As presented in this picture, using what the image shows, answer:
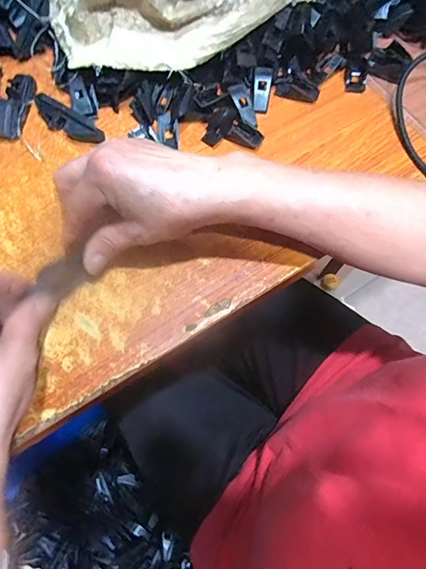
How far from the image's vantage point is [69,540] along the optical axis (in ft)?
2.15

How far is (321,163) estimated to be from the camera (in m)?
0.35

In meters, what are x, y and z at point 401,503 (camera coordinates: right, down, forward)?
(0.099, 0.115, 0.195)

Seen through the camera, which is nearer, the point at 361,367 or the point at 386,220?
the point at 386,220

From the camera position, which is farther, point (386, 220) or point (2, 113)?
point (2, 113)

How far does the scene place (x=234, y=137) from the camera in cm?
35.2

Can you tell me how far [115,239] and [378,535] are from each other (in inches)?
9.59

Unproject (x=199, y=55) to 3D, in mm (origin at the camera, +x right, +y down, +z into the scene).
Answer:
(-12, -209, 346)

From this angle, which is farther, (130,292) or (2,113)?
(2,113)

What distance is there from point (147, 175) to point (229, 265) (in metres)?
0.10

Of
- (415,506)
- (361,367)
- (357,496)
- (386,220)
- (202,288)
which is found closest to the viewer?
(415,506)

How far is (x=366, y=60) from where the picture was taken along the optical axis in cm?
38.1

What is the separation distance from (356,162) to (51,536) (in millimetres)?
778

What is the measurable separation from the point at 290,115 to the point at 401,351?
311 mm

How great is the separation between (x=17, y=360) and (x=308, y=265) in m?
0.23

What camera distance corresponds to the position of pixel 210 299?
30.1 cm

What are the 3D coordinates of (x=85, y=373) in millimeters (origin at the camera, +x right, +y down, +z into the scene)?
(-96, 67, 280)

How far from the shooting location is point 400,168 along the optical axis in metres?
0.35

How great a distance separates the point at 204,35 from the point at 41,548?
0.82 meters

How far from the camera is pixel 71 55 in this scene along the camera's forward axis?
353 mm

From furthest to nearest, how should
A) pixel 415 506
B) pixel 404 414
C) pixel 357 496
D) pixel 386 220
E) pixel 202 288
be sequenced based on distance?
pixel 202 288 > pixel 386 220 > pixel 404 414 > pixel 357 496 > pixel 415 506

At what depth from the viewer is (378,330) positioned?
0.49 meters

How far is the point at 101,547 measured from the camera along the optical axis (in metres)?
0.64
